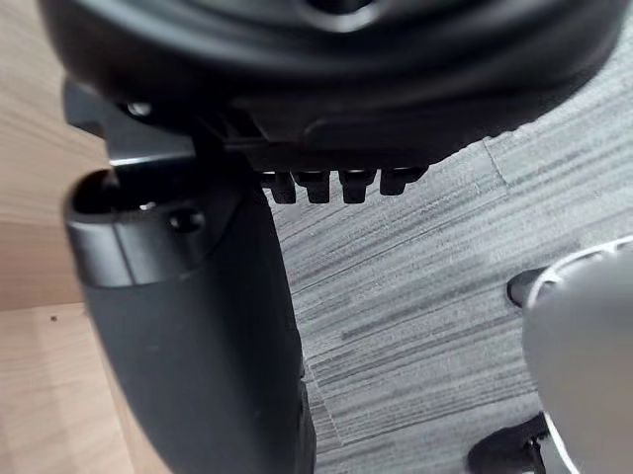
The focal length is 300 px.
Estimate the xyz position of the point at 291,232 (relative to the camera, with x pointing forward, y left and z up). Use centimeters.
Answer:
(65.1, 6.9, 1.9)

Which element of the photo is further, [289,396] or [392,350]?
[392,350]

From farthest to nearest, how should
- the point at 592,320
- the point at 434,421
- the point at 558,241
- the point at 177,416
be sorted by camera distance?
the point at 434,421 → the point at 558,241 → the point at 592,320 → the point at 177,416

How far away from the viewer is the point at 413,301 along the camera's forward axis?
0.56 meters

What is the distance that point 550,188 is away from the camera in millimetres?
492

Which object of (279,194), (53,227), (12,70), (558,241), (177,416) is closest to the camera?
(177,416)

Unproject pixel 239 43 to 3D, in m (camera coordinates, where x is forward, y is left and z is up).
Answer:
(0.039, 0.011, 0.026)

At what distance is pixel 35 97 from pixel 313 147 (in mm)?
337

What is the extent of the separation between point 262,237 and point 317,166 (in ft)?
0.09

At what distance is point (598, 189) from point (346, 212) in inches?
16.36

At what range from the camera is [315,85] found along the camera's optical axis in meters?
0.04

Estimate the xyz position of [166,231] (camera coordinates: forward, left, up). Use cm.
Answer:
(4.4, 2.3, 0.1)

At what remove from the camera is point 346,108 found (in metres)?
0.05

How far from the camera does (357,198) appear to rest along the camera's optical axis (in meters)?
0.13

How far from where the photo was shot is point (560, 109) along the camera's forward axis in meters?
0.49

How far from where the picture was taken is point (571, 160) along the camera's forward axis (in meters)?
0.48

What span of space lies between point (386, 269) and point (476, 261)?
158 mm

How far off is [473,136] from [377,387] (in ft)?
1.98

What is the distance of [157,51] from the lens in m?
0.04

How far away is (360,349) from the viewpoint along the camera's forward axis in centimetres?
59.1

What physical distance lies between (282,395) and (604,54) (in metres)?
0.09

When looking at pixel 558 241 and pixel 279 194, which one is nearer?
pixel 279 194
